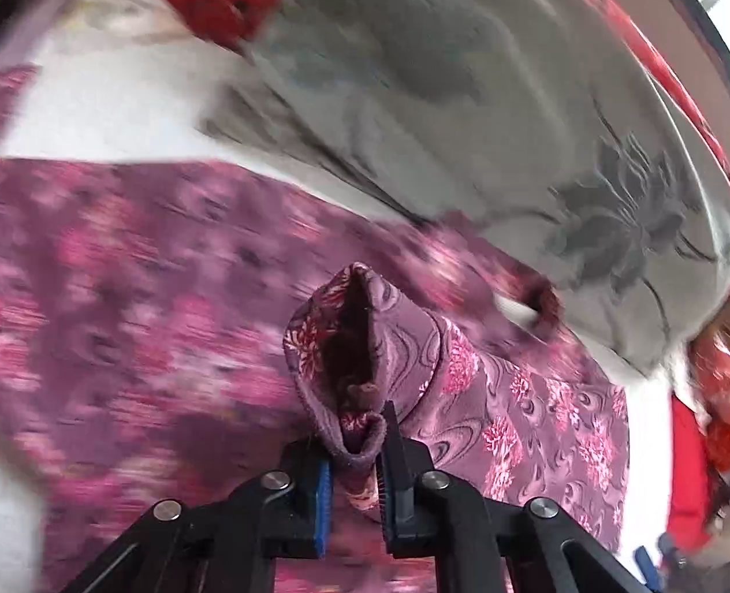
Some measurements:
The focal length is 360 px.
Find which of the point at (332,462) and the point at (319,105) lies farther from the camera. -> The point at (319,105)
Check if the white bed seen at (98,115) is closer to camera than the point at (67,416). -> No
Which of these two is further from the camera: the point at (634,282), the point at (231,436)? -> The point at (634,282)
How far apart, point to point, are the point at (332,462) and the point at (634,282)? -> ~291 mm
the depth at the point at (555,118)? -> ~193 mm
So how far is the white bed seen at (98,115) from the point at (555,118)? -> ~342 mm
